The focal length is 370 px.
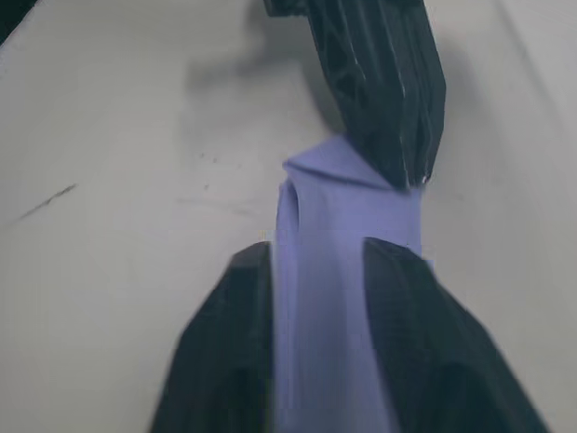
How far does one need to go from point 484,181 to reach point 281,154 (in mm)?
74

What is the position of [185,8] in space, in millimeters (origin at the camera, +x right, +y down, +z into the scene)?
(-44, -88, 152)

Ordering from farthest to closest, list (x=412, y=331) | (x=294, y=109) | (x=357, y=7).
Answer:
1. (x=294, y=109)
2. (x=357, y=7)
3. (x=412, y=331)

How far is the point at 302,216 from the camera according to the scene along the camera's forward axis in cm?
11.3

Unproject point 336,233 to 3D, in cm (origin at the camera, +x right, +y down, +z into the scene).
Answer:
(1.4, 0.5, 11.1)

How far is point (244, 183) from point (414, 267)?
2.46 inches

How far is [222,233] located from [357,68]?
0.063 m

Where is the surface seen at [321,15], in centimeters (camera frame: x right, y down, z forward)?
(1.0, -6.1, 10.9)

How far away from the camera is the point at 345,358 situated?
0.089m

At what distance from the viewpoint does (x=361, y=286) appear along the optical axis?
0.098 m

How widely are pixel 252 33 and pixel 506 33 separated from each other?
12.6 cm

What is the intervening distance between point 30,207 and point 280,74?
98mm

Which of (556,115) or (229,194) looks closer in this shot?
(229,194)

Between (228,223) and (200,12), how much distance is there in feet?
0.327

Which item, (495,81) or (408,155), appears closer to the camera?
(408,155)

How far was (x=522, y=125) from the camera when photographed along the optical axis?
0.146 m

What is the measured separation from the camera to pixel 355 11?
10.4 cm

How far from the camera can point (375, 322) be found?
8.4 cm

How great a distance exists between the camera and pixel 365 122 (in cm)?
11.6

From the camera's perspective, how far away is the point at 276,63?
145 millimetres

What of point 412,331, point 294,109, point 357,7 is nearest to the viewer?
point 412,331

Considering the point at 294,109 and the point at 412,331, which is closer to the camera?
the point at 412,331

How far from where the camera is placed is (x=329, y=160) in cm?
12.1
